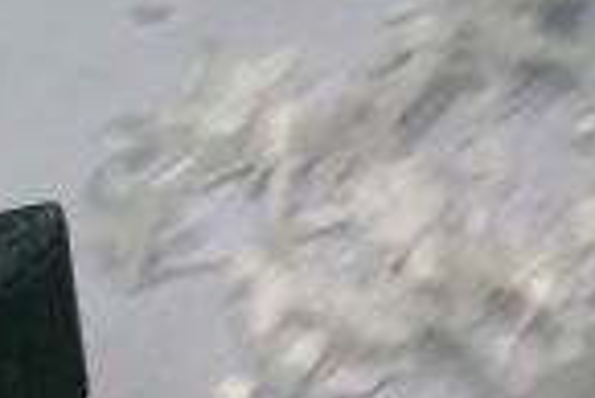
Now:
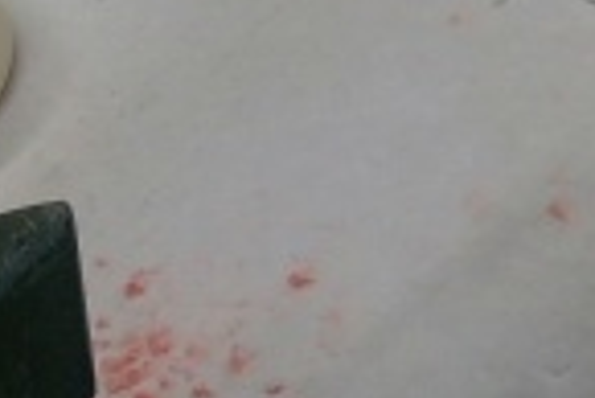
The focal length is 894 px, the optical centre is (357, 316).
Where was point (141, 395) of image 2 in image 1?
out of view
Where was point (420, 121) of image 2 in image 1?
out of view
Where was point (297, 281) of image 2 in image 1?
out of view
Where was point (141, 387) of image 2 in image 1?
out of view
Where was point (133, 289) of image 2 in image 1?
out of view
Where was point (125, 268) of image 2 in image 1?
out of view
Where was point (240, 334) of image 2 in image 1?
out of view
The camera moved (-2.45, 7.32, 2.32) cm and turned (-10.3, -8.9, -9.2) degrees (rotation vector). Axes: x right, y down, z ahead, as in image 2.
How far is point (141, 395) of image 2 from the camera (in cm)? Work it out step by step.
Match in image 1: out of view, so can't triangulate
Depth by eye ≈ 15.4 cm
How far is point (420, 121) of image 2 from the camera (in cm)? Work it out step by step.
Match in image 1: out of view, so can't triangulate
Depth by eye ≈ 16.9 cm
